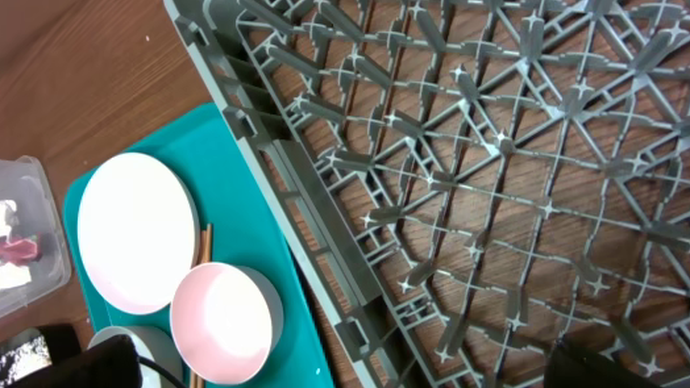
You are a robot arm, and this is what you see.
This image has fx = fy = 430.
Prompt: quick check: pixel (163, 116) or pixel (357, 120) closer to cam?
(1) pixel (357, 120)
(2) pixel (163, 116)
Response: (1)

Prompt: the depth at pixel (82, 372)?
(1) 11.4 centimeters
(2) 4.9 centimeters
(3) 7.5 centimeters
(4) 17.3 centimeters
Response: (3)

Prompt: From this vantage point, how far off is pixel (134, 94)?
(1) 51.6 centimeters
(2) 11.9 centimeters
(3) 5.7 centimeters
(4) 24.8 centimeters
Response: (1)

